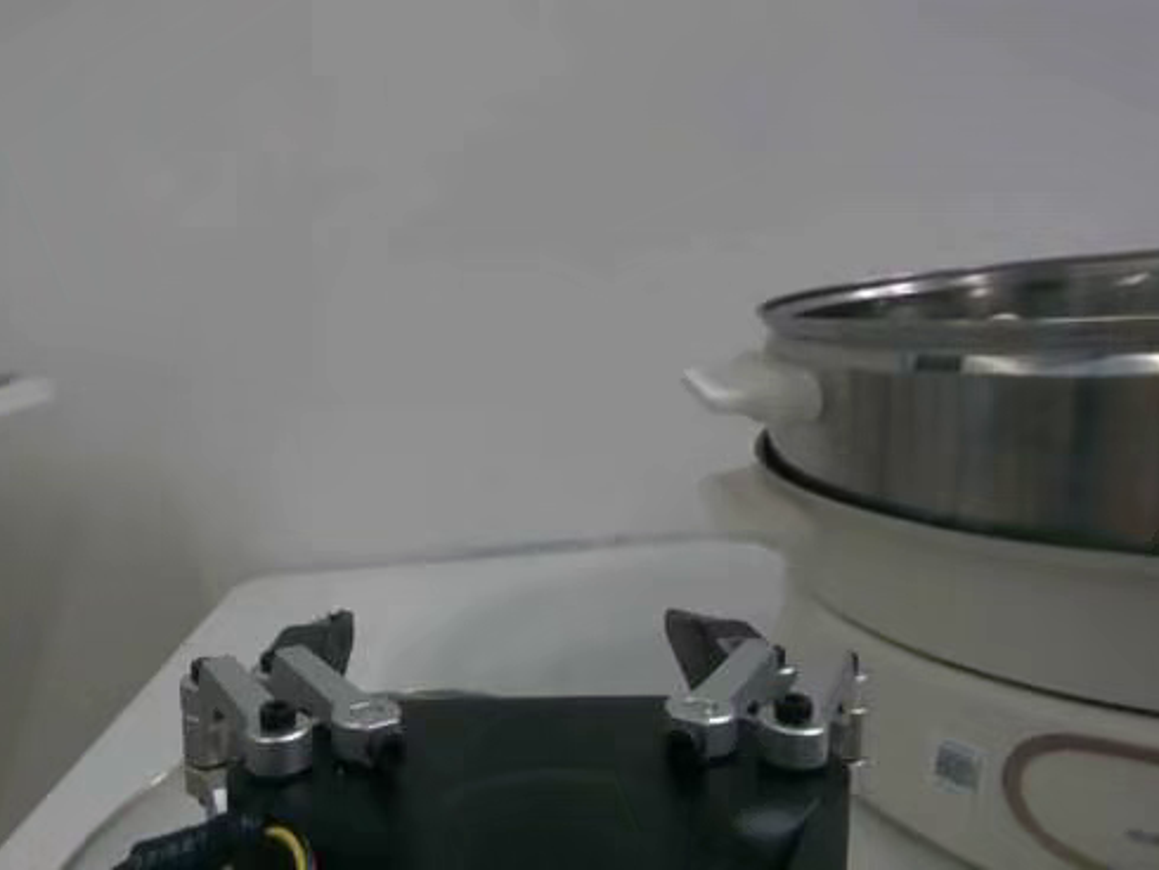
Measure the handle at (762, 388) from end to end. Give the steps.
Physical size ≈ 5.5 cm
Edges: (689, 388), (819, 388)
Size in the image = 819 - 689 = 130 px
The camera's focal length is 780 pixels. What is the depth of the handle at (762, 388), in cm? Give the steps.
Distance = focal length · physical size / size in the image = 780 · 5.5 / 130 = 33.0 cm
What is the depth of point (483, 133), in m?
0.637
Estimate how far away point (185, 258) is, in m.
0.686
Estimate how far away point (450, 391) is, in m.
0.686
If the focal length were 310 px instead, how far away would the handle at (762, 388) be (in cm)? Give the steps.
Distance = focal length · physical size / size in the image = 310 · 5.5 / 130 = 13.1 cm
